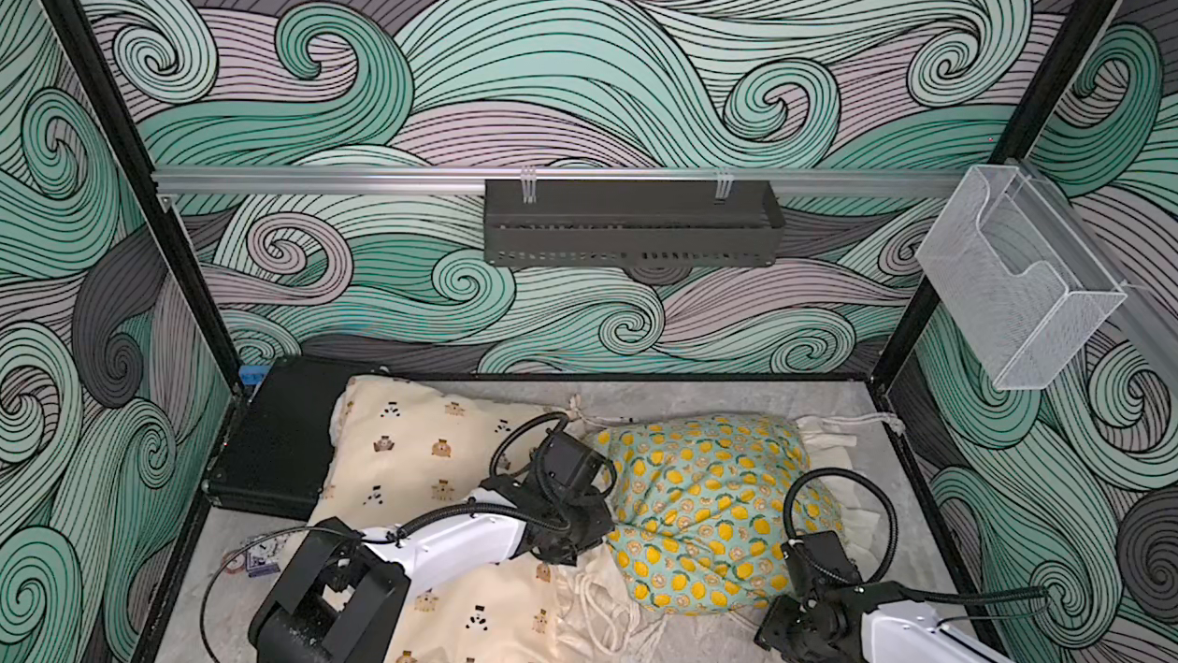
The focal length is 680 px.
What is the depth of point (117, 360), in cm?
93.1
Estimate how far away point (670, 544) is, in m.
0.895
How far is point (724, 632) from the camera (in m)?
0.927
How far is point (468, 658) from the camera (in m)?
0.850
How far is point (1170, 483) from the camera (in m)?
0.723
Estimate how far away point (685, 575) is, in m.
0.898
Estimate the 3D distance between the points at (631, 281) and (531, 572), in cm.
52.7
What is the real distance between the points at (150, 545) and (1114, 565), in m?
1.267
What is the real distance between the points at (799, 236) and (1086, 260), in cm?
36.4
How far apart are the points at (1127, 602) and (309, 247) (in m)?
1.185
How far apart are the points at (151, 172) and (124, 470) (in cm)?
42.2
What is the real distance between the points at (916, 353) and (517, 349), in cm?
69.8
